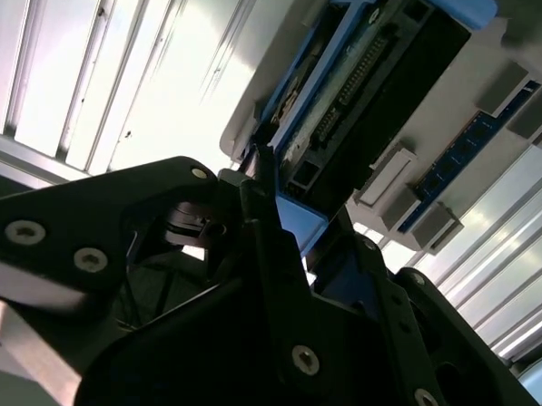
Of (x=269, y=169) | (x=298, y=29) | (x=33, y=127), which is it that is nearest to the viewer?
(x=269, y=169)

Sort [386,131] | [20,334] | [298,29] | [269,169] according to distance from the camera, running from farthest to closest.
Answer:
1. [298,29]
2. [269,169]
3. [386,131]
4. [20,334]

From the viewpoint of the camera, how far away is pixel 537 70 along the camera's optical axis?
123 millimetres

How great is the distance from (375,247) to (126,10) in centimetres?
22.4

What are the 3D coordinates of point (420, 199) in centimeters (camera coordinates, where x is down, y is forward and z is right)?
(-0.2, 27.8, 11.6)

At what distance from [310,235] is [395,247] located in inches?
9.33

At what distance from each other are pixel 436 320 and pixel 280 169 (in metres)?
0.07

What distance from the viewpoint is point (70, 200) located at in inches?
2.97

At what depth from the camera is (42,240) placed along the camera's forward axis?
64 mm

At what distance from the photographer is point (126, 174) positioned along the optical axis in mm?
91

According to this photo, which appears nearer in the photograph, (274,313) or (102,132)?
(274,313)

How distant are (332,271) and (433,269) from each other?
267 mm

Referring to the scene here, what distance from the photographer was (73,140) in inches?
11.01

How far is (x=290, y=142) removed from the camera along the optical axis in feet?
0.44

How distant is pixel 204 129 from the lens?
0.909ft

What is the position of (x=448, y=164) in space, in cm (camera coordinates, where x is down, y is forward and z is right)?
(-2.9, 27.1, 13.4)

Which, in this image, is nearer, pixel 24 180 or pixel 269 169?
pixel 269 169

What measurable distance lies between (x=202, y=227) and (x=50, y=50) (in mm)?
222

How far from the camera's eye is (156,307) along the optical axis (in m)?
1.26

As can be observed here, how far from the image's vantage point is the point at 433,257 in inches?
13.49

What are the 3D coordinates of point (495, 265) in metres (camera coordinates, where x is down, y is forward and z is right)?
(0.061, 0.348, 0.218)

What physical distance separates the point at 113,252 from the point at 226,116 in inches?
8.54

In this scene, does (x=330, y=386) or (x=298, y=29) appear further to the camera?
(x=298, y=29)
